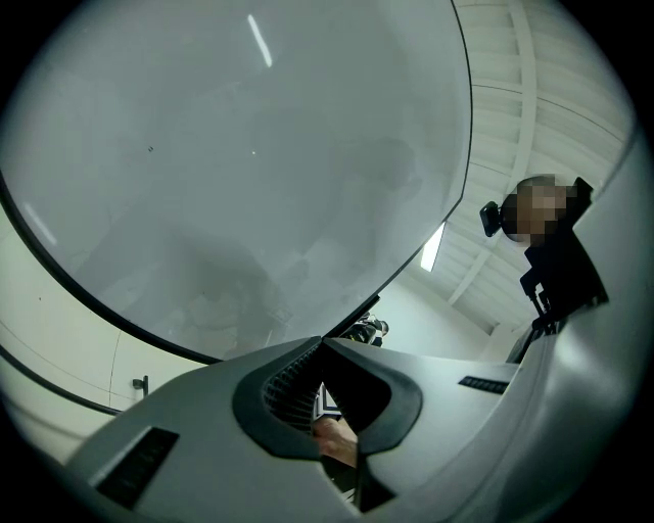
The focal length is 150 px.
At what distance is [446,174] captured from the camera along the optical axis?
0.916 feet

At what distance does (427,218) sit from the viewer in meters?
0.329

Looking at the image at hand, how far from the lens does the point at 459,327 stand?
185.9 cm

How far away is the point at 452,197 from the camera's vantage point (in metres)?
0.366

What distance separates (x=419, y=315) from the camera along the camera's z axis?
7.234 ft

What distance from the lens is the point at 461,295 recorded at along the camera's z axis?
1.953m

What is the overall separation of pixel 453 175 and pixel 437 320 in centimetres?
259.2

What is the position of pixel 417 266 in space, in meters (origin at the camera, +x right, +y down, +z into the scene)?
(1.679, 0.133, 2.538)

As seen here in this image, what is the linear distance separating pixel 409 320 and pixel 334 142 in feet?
8.917

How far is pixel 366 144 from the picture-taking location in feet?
0.492

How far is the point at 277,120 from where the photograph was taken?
0.098m

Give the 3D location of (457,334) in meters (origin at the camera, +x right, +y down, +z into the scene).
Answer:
(2.057, 1.177, 1.808)

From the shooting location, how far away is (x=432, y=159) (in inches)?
8.82

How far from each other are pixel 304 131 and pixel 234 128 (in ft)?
0.194

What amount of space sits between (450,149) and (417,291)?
274.6 centimetres

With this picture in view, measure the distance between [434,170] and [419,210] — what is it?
0.090 meters

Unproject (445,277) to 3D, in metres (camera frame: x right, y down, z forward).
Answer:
(1.960, 0.303, 2.127)
